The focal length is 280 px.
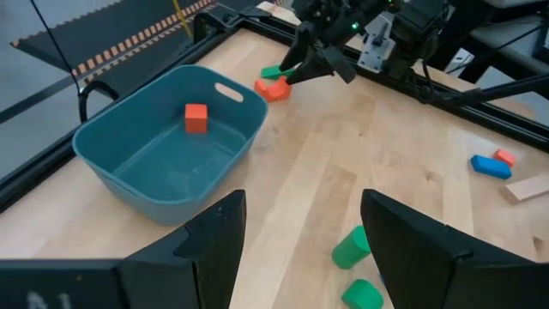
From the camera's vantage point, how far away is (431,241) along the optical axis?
6.5cm

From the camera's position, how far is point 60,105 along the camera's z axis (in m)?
1.51

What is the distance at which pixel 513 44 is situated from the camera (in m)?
0.75

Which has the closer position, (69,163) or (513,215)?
(69,163)

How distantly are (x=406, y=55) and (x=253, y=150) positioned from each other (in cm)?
39.0

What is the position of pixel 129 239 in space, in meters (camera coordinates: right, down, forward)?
(-0.161, 0.089, 0.300)

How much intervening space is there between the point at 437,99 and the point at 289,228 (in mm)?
454

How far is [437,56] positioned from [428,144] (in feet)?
1.67

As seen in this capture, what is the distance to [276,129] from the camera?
0.46 m

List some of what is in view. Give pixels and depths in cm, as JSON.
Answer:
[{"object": "teal bin", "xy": [171, 147], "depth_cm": 38.6}]

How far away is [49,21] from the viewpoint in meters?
1.89

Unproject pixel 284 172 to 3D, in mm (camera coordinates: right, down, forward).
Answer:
(11, 21, 403)

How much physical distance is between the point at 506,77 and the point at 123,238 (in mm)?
1015

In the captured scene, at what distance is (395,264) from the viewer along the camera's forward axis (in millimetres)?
81

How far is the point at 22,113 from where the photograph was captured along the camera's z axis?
4.690 feet

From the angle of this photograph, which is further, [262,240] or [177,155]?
[177,155]

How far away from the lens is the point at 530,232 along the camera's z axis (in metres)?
0.42

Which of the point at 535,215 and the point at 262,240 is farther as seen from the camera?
the point at 535,215
